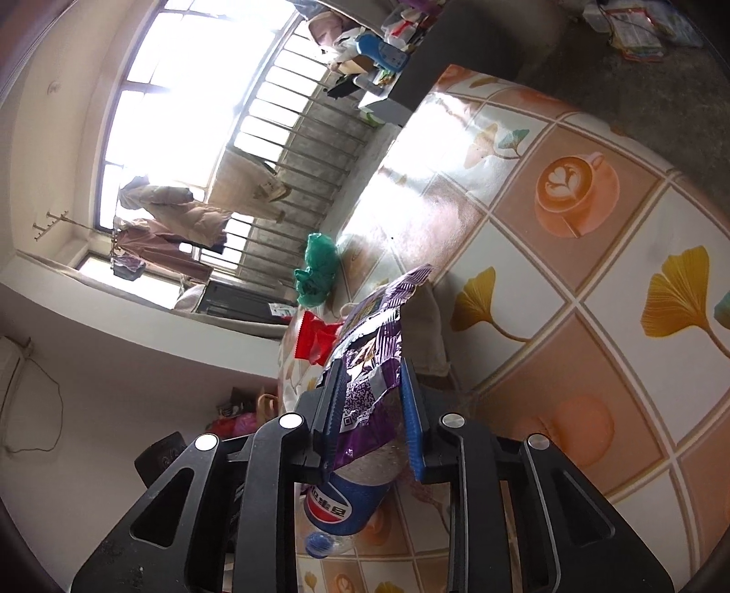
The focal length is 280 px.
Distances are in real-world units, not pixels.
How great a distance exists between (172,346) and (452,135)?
1.541 meters

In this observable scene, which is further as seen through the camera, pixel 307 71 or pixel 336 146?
pixel 336 146

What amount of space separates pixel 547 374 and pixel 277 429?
0.144m

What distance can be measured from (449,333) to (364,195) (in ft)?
1.018

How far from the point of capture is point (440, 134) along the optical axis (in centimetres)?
29.2

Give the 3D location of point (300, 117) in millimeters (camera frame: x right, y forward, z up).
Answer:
(-573, 1812, 1444)

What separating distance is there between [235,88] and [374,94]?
1653 mm

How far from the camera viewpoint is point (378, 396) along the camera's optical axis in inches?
4.45

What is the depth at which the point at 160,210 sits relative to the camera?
1.408m

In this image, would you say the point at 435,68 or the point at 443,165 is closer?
the point at 443,165

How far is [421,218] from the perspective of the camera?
0.288 meters

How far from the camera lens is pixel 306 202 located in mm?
2302

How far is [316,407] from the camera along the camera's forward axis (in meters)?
0.089

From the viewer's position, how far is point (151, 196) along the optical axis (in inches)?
52.45

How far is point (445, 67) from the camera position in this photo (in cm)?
69.7

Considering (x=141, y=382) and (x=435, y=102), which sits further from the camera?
(x=141, y=382)

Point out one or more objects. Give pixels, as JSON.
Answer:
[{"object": "clear Pepsi bottle", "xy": [342, 507]}]

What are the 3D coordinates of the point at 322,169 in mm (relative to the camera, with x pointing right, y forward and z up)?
(-427, 2148, 1100)
